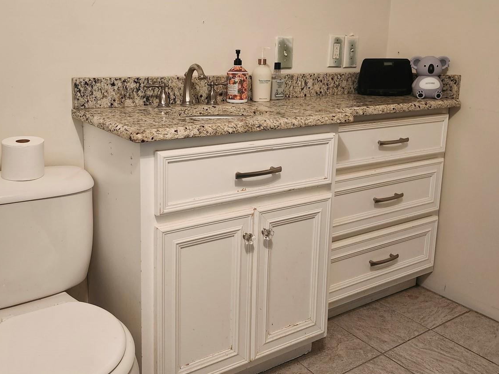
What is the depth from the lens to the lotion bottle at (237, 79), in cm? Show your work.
Opposite edges: (237, 49), (237, 103)
True size across the view ~ 20.4 cm
Size in the image = 103 - 49 = 54 px
Focal length ~ 470 px
Depth = focal length * true size / size in the image = 470 * 20.4 / 54 = 177.6 cm
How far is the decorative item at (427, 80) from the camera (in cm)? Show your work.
Opposite edges: (430, 55), (430, 98)
True size across the view ~ 18.8 cm
Size in the image = 98 - 55 = 43 px
Depth = focal length * true size / size in the image = 470 * 18.8 / 43 = 205.5 cm
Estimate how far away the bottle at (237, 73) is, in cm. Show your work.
Opposite edges: (238, 49), (238, 103)
True size across the view ~ 20.6 cm
Size in the image = 103 - 49 = 54 px
Depth = focal length * true size / size in the image = 470 * 20.6 / 54 = 179.3 cm
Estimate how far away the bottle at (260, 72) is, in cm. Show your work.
Opposite edges: (262, 48), (261, 102)
True size across the view ~ 20.8 cm
Size in the image = sqrt((262 - 261)**2 + (102 - 48)**2) = 54 px
Depth = focal length * true size / size in the image = 470 * 20.8 / 54 = 181.0 cm
